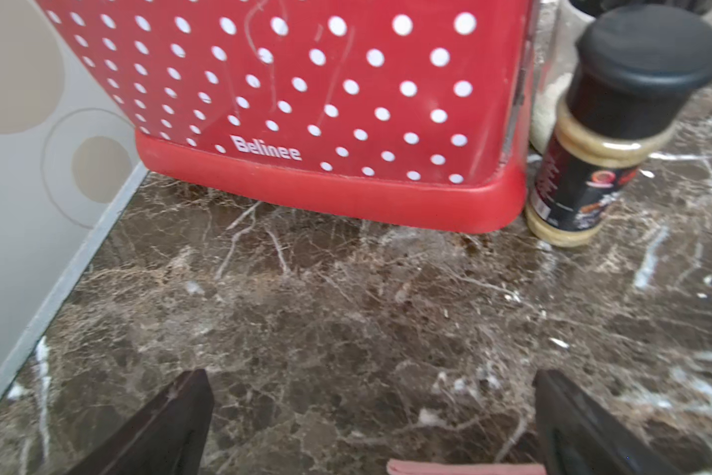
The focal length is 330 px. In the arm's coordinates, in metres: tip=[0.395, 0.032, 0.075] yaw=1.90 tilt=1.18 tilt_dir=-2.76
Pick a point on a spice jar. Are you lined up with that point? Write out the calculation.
Spice jar: at (608, 130)
Spot straight below the gripper: (390, 423)
Offset right in the image ≈ 0.089 m
Offset up in the image ≈ 0.070 m
Image right, in the arm's axes = (cos(yaw), sin(yaw)) = (cos(1.90), sin(1.90)) = (-0.323, 0.946)
Image up, in the arm's axes = (-sin(yaw), cos(yaw)) = (-0.946, -0.323)
Move = offset right × image right + offset up × image up = 0.089 × (-0.323, 0.946) + 0.070 × (-0.946, -0.323) = (-0.095, 0.062) m
New position = tip + move = (0.395, 0.032) + (-0.095, 0.062) = (0.300, 0.094) m
Distance to move = √((-0.095)² + 0.062²) = 0.113 m
Lined up (within 0.02 m)? 0.113 ≥ 0.02, so no
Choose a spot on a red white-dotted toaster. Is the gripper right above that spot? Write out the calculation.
Red white-dotted toaster: at (310, 54)
Spot straight below the gripper: (390, 423)
Offset right in the image ≈ -0.018 m
Offset up in the image ≈ 0.102 m
Image right, in the arm's axes = (cos(yaw), sin(yaw)) = (cos(1.90), sin(1.90)) = (-0.323, 0.946)
Image up, in the arm's axes = (-sin(yaw), cos(yaw)) = (-0.946, -0.323)
Move = offset right × image right + offset up × image up = -0.018 × (-0.323, 0.946) + 0.102 × (-0.946, -0.323) = (-0.091, -0.050) m
New position = tip + move = (0.395, 0.032) + (-0.091, -0.050) = (0.304, -0.018) m
Distance to move = √((-0.091)² + (-0.050)²) = 0.104 m
Lined up (within 0.02 m)? 0.104 ≥ 0.02, so no
